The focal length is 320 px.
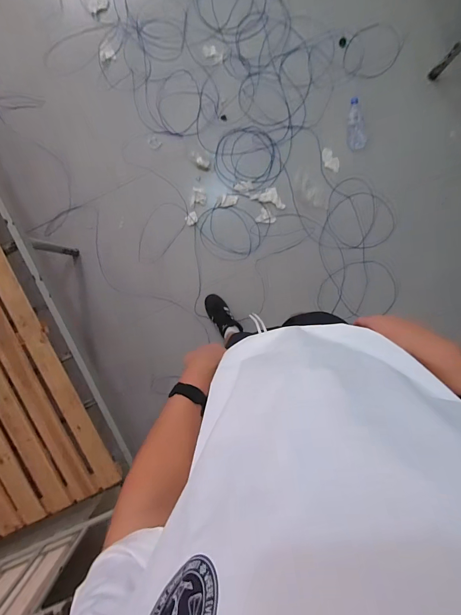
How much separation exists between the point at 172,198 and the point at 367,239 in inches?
37.81

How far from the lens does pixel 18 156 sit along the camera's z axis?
1412 mm

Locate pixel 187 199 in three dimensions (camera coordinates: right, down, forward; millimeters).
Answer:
(-205, -512, 1504)

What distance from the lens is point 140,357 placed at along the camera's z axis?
4.995 ft

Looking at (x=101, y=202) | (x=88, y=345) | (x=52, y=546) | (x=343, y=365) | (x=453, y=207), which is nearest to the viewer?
(x=343, y=365)

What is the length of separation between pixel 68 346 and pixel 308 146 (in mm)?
1380

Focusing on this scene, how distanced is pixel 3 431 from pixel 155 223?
101.7 centimetres

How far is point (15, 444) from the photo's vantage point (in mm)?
1136

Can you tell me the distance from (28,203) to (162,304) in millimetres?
746

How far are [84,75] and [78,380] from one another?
1387mm

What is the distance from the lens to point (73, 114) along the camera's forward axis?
145.0 cm

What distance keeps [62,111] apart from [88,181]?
0.35m

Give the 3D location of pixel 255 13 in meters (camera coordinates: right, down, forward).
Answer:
(0.120, -1.419, 1.535)

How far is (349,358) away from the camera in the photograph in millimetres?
378

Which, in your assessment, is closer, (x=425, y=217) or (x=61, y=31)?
(x=61, y=31)

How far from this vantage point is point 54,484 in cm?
117.8

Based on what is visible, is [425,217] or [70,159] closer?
[70,159]

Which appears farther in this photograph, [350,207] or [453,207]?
[453,207]

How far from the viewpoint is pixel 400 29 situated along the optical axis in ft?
5.00

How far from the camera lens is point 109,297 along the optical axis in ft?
5.02

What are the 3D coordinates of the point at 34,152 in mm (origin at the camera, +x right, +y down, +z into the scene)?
(-877, -693, 1424)

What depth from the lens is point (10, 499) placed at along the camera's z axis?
1.20 m

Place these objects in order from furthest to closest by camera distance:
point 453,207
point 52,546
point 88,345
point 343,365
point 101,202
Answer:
point 453,207 → point 88,345 → point 101,202 → point 52,546 → point 343,365
